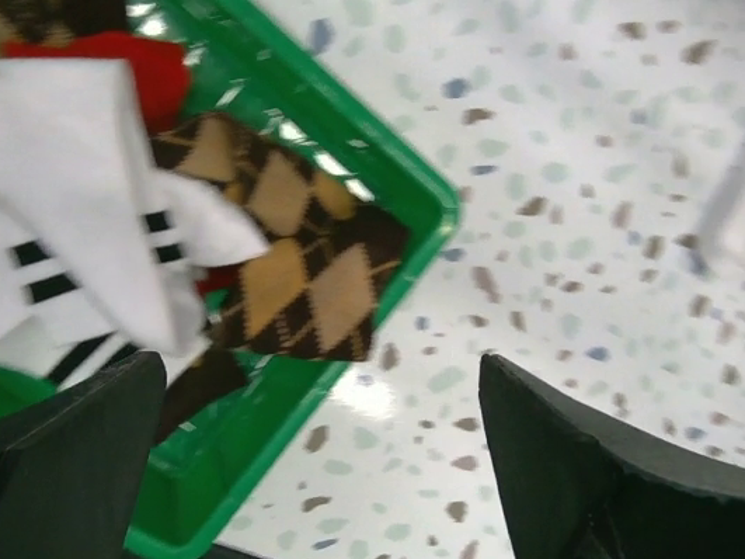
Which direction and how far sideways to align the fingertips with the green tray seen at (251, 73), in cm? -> Looks like 4.3 cm to the left.
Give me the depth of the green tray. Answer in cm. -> The depth is 29.3 cm.
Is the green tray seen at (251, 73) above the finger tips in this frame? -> Yes.
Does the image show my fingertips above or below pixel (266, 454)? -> The fingertips appear above pixel (266, 454) in the image.
